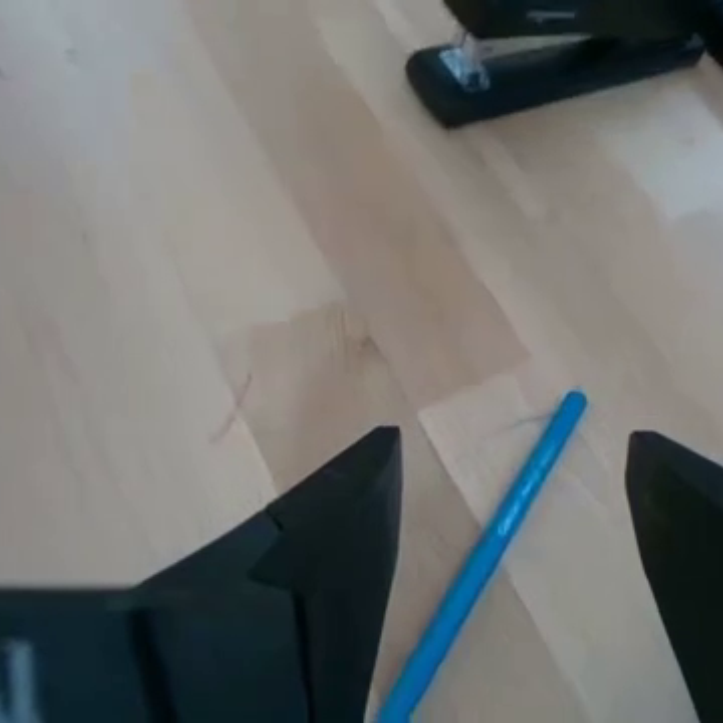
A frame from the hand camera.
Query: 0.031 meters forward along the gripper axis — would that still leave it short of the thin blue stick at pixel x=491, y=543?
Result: yes
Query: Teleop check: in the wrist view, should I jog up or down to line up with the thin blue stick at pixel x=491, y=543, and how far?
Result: Go 0.058 meters down.
